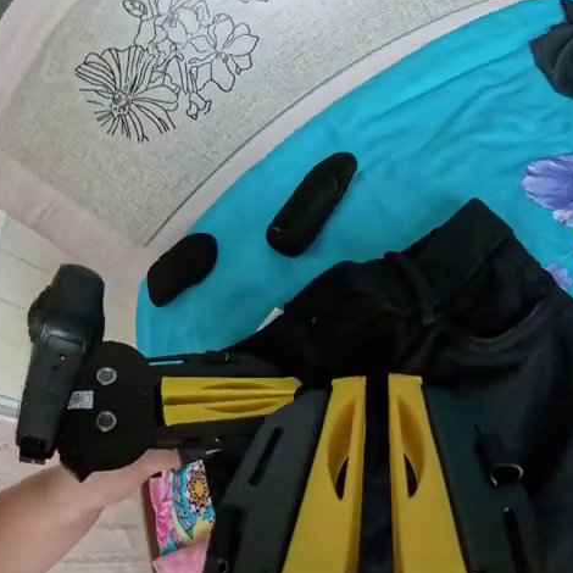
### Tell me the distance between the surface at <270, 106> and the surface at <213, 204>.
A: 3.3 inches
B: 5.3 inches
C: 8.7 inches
C

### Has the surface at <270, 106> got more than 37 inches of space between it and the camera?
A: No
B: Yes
A

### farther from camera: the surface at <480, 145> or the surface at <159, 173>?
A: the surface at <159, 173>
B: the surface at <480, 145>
A

